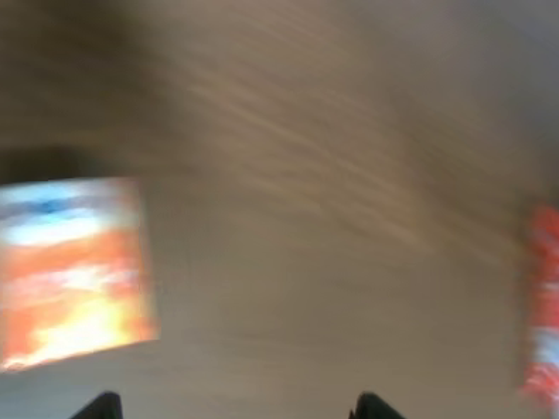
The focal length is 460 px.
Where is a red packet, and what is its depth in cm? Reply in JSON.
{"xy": [48, 232], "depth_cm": 19.0}
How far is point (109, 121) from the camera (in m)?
0.234
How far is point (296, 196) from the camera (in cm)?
29.0
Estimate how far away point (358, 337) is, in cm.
31.3
